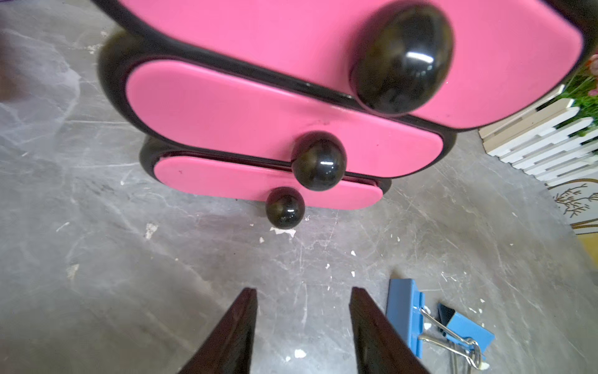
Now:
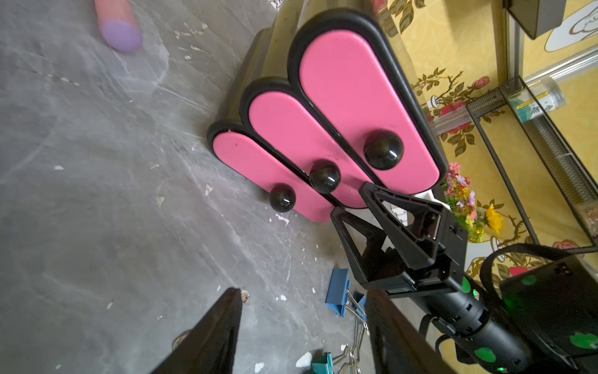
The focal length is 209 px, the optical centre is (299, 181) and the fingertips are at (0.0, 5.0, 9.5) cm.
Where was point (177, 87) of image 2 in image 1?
[93, 112]
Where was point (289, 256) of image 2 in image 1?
[302, 284]
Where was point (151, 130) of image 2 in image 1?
[55, 180]
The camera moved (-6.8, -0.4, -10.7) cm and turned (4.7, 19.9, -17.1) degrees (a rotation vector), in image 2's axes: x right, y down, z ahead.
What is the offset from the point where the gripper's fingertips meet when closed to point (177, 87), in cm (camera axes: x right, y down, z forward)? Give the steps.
Same point in image 1: (93, 112)
Lens distortion: small
With the camera's turn undone = (93, 112) rotated by (-4.7, -19.9, 17.1) degrees = (-61, -3)
Shift in x = -61 - 177 = -238 px
Pixels from centre = -61 - 299 = -360 px
Depth = (focal length × move right - pixels from centre × move ahead) / shift = (209 × (-6.8) - (-360) × (-10.7)) / (-238) = (-1421.2 - 3852) / (-238) = -5273.2 / (-238) = 22.2 cm
Right of the camera ≈ -13.2 cm
Down from the camera ≈ -9.4 cm
From the fingertips = (right, down, depth) - fingertips = (-13.2, -9.4, 22.2) - (0.0, 5.0, 9.5) = (-13.2, -14.4, 12.7) cm
Between the fingers? no
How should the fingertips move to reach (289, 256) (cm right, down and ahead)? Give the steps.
Same point in image 1: (302, 284)
Lens distortion: small
With the camera's turn undone = (302, 284) rotated by (-4.7, -19.9, 17.1) degrees = (187, 301)
Shift in x = 187 - 289 = -102 px
Pixels from centre = 187 - 299 = -112 px
Depth = (focal length × move right - pixels from centre × move ahead) / shift = (209 × (-6.8) - (-112) × (-10.7)) / (-102) = (-1421.2 - 1198.4) / (-102) = -2619.6 / (-102) = 25.7 cm
Right of the camera ≈ -1.3 cm
Down from the camera ≈ 8.6 cm
From the fingertips = (right, down, depth) - fingertips = (-1.3, 8.6, 25.7) - (0.0, 5.0, 9.5) = (-1.3, 3.6, 16.2) cm
Between the fingers? no
